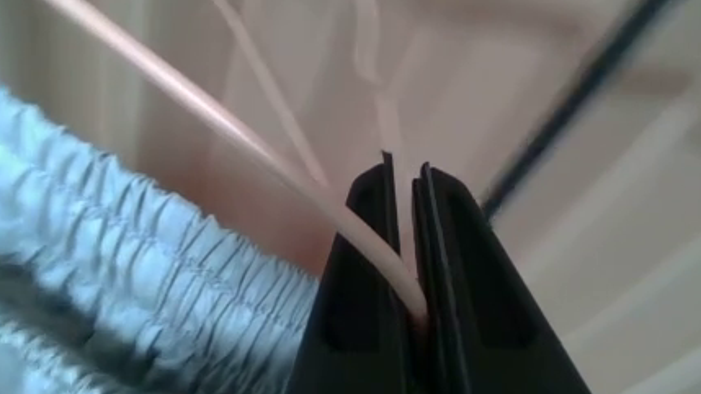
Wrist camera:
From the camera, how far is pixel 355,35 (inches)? 24.1 in
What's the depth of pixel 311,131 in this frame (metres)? 0.728 m
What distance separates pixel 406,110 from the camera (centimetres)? 67.1 cm
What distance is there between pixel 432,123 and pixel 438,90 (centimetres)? 4.9 cm
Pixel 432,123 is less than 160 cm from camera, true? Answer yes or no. Yes
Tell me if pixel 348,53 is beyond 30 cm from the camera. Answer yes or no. Yes
